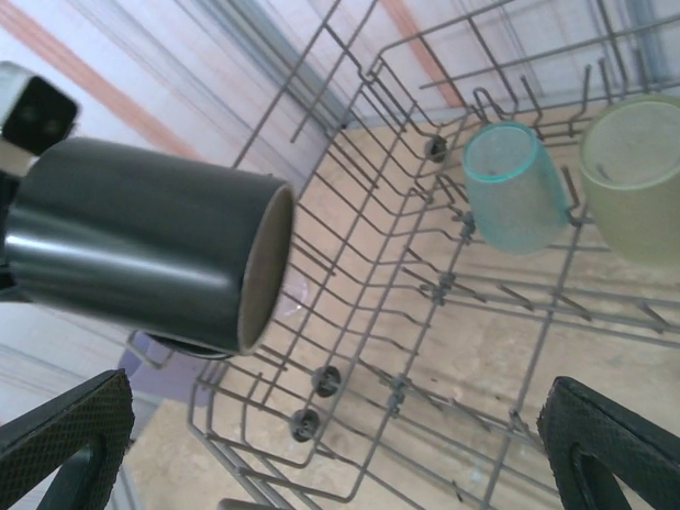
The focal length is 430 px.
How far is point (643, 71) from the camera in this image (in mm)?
457

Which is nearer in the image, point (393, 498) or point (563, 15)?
point (393, 498)

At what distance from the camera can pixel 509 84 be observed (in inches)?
21.59

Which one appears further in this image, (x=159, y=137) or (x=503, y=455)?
(x=159, y=137)

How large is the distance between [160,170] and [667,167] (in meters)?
0.25

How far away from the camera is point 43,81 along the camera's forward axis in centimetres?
23.4

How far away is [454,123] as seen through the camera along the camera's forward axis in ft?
2.06

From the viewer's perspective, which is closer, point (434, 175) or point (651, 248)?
point (651, 248)

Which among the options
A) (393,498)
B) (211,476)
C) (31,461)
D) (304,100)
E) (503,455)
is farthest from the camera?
(304,100)

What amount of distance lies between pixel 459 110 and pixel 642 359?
17.97 inches

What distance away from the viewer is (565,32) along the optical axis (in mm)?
471

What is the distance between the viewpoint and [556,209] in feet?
1.12

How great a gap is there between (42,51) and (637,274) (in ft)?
2.56

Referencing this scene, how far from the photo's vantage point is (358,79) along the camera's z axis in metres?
0.76

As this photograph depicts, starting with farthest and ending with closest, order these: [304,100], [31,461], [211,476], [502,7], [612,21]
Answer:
[304,100] > [211,476] > [502,7] > [612,21] > [31,461]

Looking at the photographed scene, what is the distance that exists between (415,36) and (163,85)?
42.2 centimetres

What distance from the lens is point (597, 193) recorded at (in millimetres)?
252

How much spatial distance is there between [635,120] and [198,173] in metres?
0.24

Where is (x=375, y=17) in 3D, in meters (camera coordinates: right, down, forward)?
(0.050, -0.337, 0.607)

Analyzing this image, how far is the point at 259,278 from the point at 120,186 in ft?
0.21

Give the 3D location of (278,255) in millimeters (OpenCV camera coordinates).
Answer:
(-29, 0, 203)

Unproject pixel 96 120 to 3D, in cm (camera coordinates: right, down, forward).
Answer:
(-38.0, -21.0, 66.1)

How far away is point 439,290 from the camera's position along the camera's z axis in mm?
424
